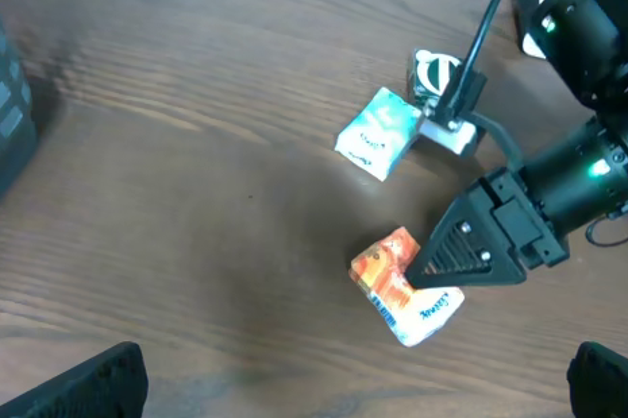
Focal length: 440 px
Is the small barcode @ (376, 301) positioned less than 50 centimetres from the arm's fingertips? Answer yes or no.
Yes.
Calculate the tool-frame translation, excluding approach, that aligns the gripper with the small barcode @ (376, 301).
1.6 centimetres to the right; 12.6 centimetres down.
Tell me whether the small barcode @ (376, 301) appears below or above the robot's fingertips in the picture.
Above.
